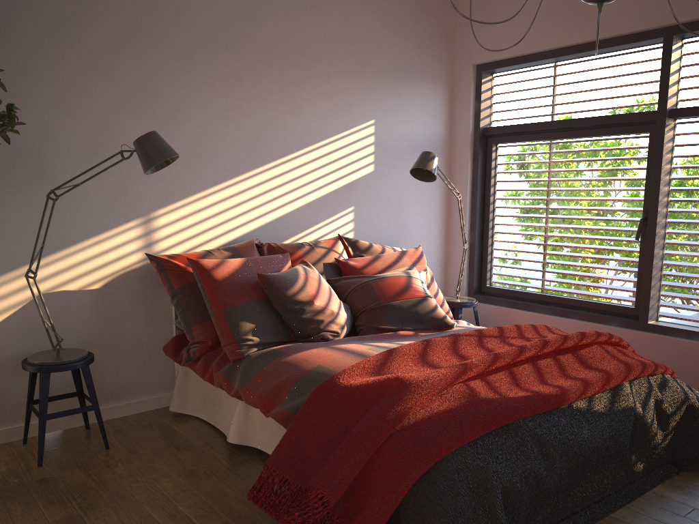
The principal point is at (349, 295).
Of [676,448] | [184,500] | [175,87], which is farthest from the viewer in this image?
[175,87]

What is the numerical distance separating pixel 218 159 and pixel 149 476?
1.95 m

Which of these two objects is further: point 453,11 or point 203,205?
point 453,11

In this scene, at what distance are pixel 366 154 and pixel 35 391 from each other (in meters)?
2.72

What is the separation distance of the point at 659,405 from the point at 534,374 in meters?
0.72

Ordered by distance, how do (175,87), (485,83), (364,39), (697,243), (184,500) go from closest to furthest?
(184,500)
(175,87)
(697,243)
(364,39)
(485,83)

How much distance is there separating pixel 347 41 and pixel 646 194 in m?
2.31

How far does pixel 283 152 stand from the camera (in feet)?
13.4

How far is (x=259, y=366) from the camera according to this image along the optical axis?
301cm

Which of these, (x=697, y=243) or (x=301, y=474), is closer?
(x=301, y=474)

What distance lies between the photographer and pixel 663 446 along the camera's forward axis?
2.87 metres

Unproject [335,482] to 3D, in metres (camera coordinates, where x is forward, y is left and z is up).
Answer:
(2.02, 0.05, -0.63)

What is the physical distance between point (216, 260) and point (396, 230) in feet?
6.29

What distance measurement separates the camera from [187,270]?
3398 millimetres

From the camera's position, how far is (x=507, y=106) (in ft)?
15.9

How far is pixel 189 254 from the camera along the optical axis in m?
3.50

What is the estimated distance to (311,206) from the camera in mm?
4278

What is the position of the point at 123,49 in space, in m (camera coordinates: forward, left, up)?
(3.34, 1.25, 1.36)

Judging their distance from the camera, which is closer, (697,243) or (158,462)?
(158,462)

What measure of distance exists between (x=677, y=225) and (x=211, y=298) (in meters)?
3.01

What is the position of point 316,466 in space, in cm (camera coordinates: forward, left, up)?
(225, 12, -64)

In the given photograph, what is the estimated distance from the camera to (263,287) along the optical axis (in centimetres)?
328

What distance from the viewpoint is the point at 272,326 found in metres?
3.27
